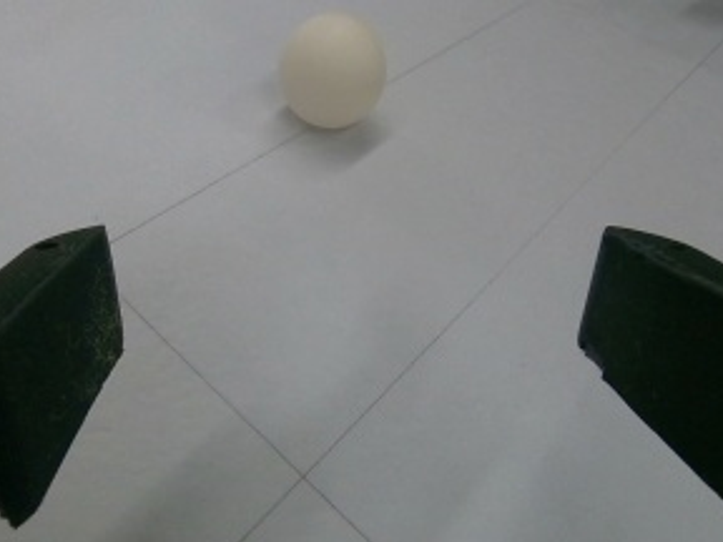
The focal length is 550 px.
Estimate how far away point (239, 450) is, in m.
0.135
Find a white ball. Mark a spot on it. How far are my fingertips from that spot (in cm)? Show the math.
Where the fingertips would meet: at (339, 277), depth ≈ 10.8 cm
White ball: at (332, 63), depth ≈ 18.5 cm
Ahead = object depth − fingertip depth = 18.5 − 10.8 = 7.7 cm
Right of the fingertips ≈ 0.1 cm
Down from the fingertips ≈ -7.6 cm
Straight-line distance = √(ahead² + right² + down²) = √(7.7² + 0.1² + (-7.6)²) = 10.8 cm
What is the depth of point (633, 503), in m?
0.139
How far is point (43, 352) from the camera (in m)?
0.073
